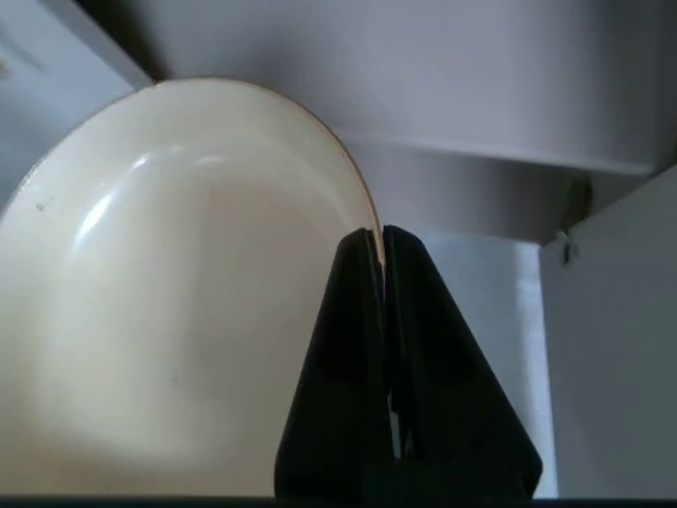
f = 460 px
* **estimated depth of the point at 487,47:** 397 mm
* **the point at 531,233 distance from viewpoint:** 646 mm
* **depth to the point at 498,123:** 387 mm
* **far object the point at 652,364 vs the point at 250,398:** the point at 652,364
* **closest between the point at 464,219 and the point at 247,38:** the point at 247,38
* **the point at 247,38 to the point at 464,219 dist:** 385 mm
